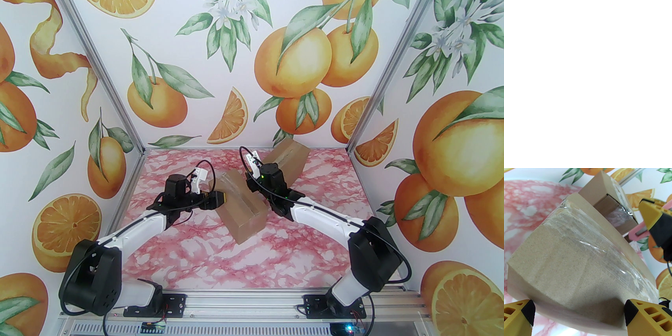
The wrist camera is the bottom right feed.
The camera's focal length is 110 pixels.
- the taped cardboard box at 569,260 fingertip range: 4 cm
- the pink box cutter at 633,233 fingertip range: 15 cm
